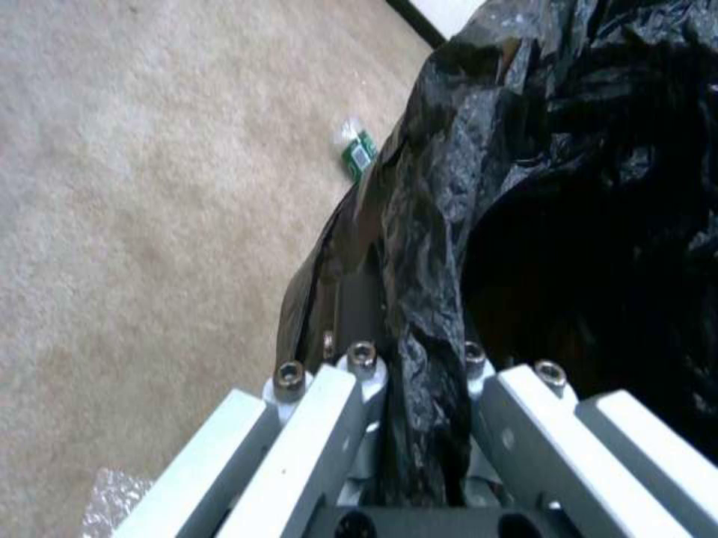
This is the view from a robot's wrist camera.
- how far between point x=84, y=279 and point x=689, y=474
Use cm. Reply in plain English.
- Just about 45.1 centimetres.
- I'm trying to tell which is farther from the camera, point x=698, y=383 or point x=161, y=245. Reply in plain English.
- Point x=161, y=245 is farther.
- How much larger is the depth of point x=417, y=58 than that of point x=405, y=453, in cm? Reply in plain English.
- Approximately 110.8 centimetres.
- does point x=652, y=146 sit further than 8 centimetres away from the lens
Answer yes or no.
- Yes
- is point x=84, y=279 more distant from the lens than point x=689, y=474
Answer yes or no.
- Yes
